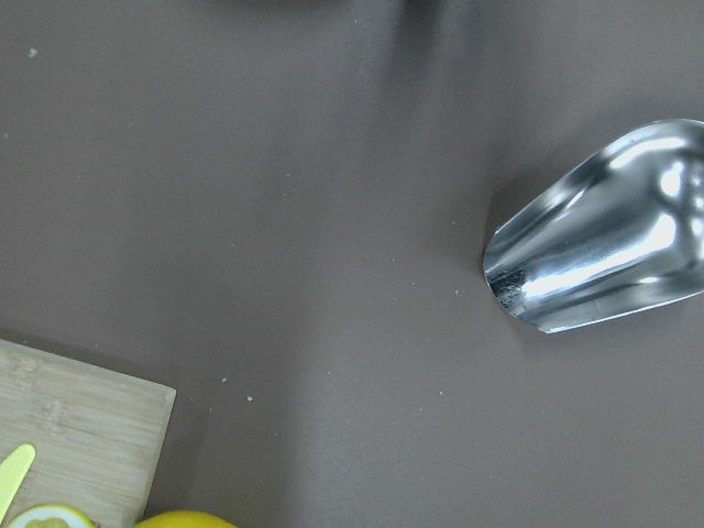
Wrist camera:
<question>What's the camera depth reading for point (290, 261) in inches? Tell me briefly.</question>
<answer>Close to 12.3 inches.</answer>
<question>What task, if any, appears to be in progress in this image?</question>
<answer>No definite task is evident, as the visible objects are simply resting on the surface and nothing is being grasped in view.</answer>
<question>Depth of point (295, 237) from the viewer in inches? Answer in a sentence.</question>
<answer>Point (295, 237) sits about 12.3 inches away.</answer>
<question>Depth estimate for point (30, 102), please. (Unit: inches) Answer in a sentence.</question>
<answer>Point (30, 102) sits about 12.2 inches away.</answer>
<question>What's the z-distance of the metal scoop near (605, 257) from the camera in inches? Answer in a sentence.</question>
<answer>It's roughly 11.5 inches from the lens.</answer>
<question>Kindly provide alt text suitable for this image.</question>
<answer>Overhead view of a metal scoop and the corner of a wooden board with yellow items on a dark surface.</answer>
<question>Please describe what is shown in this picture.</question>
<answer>A shiny metal scoop lies at the right on a dark, speckled surface, while the lower left contains part of a light wooden board with a pale yellow-green object and a round, yellow-rimmed item resembling a citrus slice, beside a partly visible bright yellow object.</answer>
